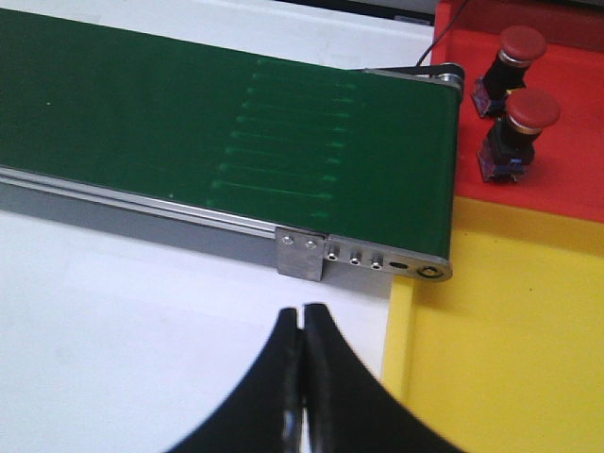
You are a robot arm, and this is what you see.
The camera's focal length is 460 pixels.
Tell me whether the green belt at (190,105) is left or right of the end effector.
Pretty sure it's left.
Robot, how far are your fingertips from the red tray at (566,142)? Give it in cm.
It's 40.2 cm.
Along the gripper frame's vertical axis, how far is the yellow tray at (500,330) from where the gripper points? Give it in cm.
The gripper should go 12.3 cm down.
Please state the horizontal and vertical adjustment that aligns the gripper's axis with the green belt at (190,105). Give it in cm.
Move the gripper 8.6 cm left and 2.6 cm up.
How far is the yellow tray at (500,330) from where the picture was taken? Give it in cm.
33.3 cm.
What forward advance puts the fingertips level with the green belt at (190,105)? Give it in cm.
The green belt at (190,105) is 25.6 cm ahead.
